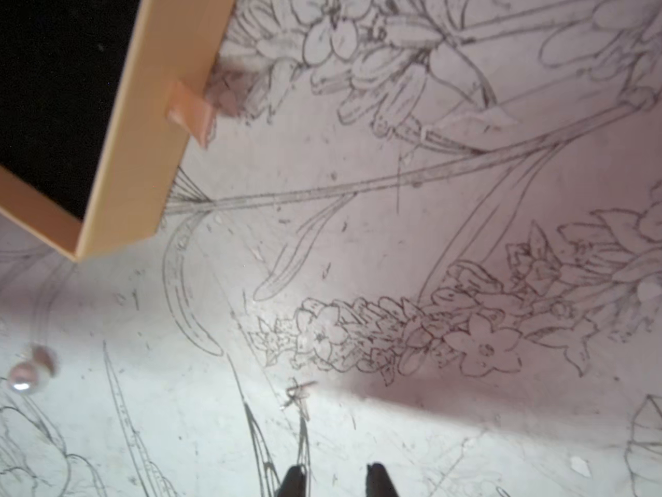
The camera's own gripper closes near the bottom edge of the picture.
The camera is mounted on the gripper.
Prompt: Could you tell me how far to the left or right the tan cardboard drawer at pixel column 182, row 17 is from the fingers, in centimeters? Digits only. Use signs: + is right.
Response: -3.6

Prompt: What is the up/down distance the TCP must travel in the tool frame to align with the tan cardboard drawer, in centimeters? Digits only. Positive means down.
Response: -10.4

